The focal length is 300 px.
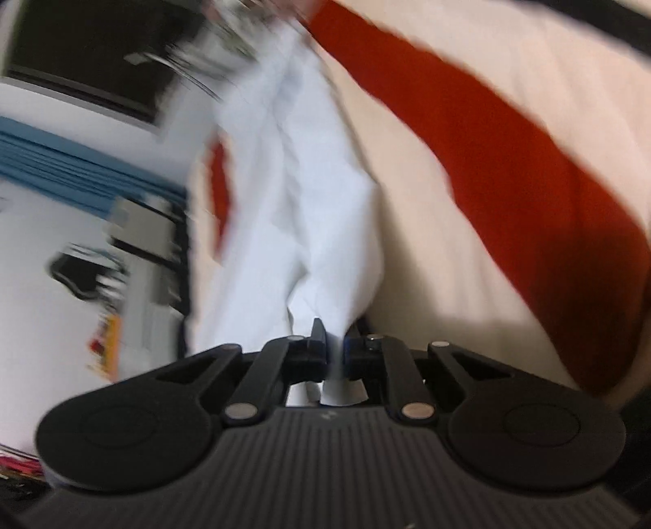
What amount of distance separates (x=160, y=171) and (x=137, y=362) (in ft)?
4.344

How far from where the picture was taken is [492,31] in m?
0.199

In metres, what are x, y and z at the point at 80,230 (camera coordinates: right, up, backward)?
(-1.740, 0.152, -1.561)

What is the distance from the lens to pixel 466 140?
8.07 inches

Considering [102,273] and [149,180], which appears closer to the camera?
[102,273]

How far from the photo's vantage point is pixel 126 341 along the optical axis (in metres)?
1.068

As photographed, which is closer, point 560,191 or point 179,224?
point 560,191

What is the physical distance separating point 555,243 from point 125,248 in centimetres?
151.6

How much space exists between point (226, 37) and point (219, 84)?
0.298 m

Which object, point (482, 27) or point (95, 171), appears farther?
point (95, 171)

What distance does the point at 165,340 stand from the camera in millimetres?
1208

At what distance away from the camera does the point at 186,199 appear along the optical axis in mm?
1922

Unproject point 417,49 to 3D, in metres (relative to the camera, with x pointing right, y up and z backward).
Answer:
(0.096, 0.229, -0.274)

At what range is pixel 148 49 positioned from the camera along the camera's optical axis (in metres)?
1.266

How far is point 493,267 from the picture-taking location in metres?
0.171

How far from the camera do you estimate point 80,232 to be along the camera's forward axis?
155.3 centimetres

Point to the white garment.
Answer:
[293, 195]

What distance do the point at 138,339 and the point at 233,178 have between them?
1035mm
